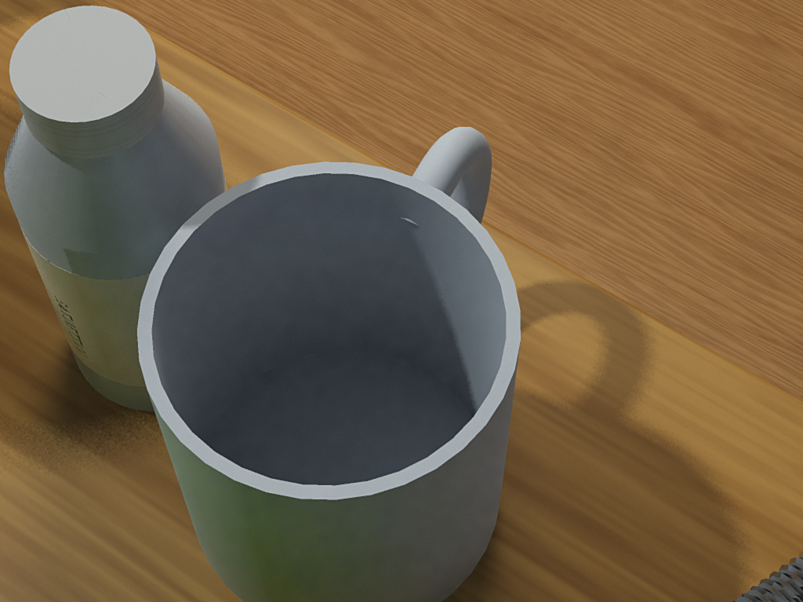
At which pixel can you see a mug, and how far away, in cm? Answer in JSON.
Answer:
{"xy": [339, 376], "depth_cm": 41.5}

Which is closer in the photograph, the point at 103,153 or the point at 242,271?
the point at 103,153

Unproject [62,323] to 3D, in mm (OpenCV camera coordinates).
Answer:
(-84, 6, 392)

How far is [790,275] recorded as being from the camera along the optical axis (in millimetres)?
1174

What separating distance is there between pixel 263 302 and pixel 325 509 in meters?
0.09

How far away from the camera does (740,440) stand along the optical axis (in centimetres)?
40.9

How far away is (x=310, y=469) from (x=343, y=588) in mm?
53

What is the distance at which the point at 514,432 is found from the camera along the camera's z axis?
16.18 inches

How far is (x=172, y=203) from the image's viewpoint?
1.126ft

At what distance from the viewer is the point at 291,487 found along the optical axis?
31.0cm

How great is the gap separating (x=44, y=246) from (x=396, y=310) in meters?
0.09

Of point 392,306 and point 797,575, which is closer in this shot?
point 797,575

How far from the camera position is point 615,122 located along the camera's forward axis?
4.076 feet

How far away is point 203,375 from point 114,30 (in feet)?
0.31

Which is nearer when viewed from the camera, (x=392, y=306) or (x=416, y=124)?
(x=392, y=306)

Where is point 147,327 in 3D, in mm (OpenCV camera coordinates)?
(-53, 5, 327)

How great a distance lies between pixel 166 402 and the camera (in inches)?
12.55

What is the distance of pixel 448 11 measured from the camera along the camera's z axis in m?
1.30
